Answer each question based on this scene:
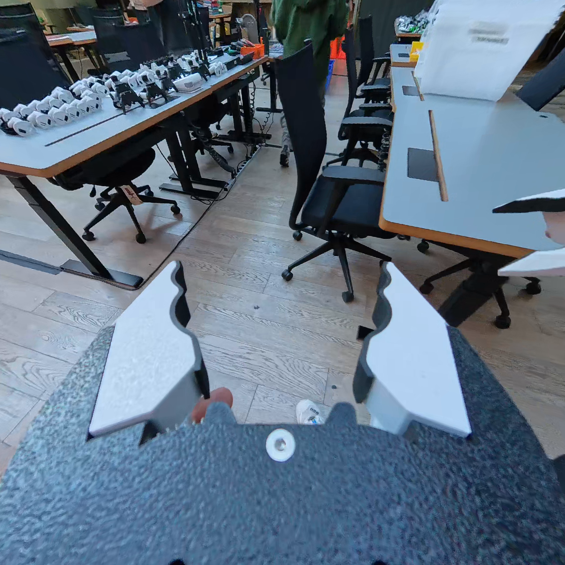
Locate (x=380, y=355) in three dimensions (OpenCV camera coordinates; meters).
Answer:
(0.031, 0.023, 0.075)

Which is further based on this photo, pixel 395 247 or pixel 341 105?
pixel 341 105

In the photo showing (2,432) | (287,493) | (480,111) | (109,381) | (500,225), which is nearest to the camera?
(287,493)

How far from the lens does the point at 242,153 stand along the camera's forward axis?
2690mm

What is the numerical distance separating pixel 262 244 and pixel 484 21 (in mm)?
1683

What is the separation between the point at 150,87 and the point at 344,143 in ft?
7.389

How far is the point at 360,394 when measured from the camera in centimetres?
7.6

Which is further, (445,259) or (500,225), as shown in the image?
(445,259)

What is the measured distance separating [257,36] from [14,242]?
9.606 feet

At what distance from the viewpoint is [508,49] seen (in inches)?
49.69

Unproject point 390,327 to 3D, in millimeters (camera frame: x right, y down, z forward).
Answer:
(39, 16, 86)

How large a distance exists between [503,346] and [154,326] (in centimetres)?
165.4

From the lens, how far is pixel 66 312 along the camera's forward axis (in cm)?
133.5

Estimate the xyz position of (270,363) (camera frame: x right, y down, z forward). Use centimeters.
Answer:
(-5.8, 39.5, 115.5)

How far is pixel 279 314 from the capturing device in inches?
52.55

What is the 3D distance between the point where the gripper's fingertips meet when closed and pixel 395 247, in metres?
1.745

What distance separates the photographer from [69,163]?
878 millimetres

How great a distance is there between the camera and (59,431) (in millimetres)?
56

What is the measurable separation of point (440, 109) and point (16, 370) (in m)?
2.518

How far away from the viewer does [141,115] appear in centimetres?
118.0

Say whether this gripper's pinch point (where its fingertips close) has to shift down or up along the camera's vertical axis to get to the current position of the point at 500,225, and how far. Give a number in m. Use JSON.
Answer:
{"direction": "up", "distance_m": 0.137}

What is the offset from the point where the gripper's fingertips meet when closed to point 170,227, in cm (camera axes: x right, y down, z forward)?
(-86.7, -41.0, 167.9)

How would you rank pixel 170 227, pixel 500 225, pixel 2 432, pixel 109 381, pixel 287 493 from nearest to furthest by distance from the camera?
pixel 287 493
pixel 109 381
pixel 500 225
pixel 2 432
pixel 170 227

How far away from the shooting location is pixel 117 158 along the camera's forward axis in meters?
1.091

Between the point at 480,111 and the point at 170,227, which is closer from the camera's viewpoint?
the point at 480,111

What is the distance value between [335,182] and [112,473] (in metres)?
0.995

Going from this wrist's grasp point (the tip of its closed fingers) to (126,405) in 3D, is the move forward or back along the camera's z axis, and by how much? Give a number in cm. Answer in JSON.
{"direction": "back", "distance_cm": 9.2}
